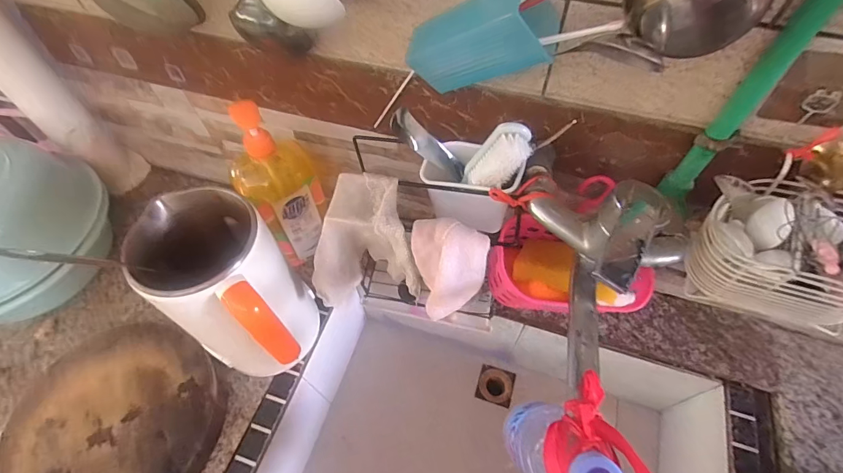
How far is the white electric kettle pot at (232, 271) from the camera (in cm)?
52.9
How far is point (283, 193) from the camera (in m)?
0.56
